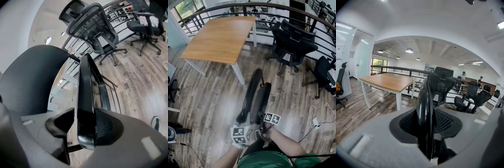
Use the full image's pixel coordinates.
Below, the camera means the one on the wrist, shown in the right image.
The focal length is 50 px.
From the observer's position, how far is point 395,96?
1707mm

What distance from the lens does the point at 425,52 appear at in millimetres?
5446

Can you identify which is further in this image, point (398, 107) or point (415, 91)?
point (415, 91)

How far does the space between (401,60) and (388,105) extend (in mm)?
6297

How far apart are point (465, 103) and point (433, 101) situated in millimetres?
841

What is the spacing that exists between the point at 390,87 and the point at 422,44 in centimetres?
529.7

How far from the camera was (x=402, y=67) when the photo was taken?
1687 millimetres

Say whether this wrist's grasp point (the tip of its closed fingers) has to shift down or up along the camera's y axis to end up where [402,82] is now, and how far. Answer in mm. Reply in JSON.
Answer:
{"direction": "up", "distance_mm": 83}

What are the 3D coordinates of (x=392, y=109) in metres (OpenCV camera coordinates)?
(-0.702, 0.634, 1.115)

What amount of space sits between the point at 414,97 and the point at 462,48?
99.61 inches

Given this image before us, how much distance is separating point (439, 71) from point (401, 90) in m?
0.623

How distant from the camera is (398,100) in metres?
0.631

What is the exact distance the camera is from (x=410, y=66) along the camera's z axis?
620.5 centimetres

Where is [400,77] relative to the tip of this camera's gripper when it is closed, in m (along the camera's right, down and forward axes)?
(-0.499, -0.206, 1.072)

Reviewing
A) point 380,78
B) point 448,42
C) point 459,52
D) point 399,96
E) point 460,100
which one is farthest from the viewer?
point 459,52

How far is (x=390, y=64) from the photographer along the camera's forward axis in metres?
6.269

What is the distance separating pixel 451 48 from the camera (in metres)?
3.490

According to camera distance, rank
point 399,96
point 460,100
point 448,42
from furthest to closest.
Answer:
point 448,42, point 460,100, point 399,96

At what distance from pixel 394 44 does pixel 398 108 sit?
236.58 inches

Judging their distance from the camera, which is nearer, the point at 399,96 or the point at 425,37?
the point at 399,96

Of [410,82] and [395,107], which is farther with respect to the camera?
[395,107]

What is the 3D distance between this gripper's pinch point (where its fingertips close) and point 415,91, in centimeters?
181.8

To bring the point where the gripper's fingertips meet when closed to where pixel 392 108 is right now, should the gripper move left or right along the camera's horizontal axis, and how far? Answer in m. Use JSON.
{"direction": "left", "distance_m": 0.723}

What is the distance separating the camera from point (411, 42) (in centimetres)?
372.0

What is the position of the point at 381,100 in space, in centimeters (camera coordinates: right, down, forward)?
(-119.6, 50.1, 130.8)

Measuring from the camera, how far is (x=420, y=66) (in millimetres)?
6117

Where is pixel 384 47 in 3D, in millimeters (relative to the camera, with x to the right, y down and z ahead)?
(-3927, -3806, 3977)
